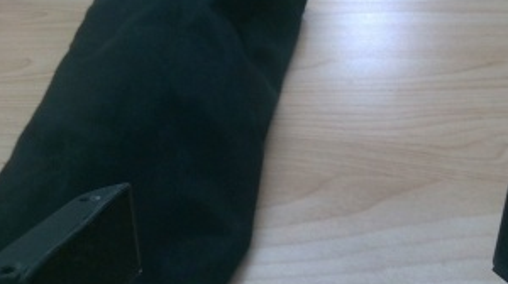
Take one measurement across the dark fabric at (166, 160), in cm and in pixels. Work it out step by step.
True span ≈ 12.5 cm
Edges: (48, 91), (253, 210)
Span in pixels = √((253 − 48)² + (210 − 91)²) = 237 px
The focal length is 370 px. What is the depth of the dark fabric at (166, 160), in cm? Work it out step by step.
Distance from the camera = focal length × true span ÷ span in pixels = 370 × 12.5 ÷ 237 = 19.5 cm
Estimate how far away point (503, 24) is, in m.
0.265
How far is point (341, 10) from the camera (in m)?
0.289
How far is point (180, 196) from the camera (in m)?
0.173
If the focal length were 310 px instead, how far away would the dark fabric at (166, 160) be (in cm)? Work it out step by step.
Distance from the camera = focal length × true span ÷ span in pixels = 310 × 12.5 ÷ 237 = 16.4 cm
